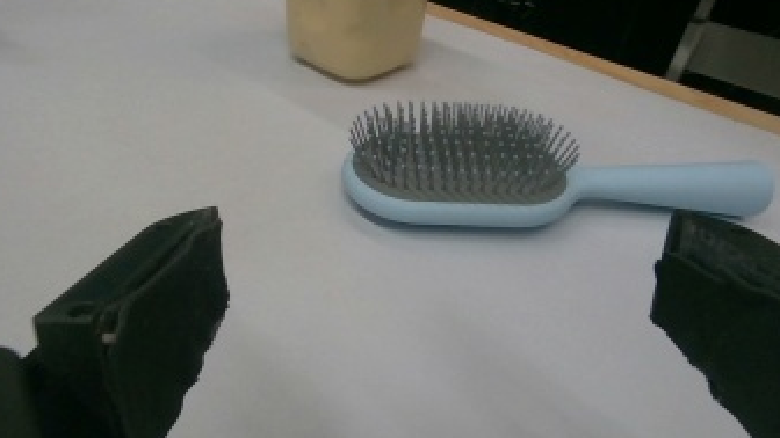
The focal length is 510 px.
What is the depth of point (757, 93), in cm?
149.2
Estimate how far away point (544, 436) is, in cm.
16.7
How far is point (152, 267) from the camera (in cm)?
7.2
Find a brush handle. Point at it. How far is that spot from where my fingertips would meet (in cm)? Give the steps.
Where the fingertips would meet: at (426, 235), depth ≈ 11.2 cm
Brush handle: at (725, 188), depth ≈ 26.4 cm
Forward = object depth - fingertip depth = 26.4 - 11.2 = 15.2 cm
Right of the fingertips ≈ 17.0 cm
Down from the fingertips ≈ -1.5 cm
Total distance = √(forward² + right² + down²) = √(15.2² + 17.0² + (-1.5)²) = 22.9 cm
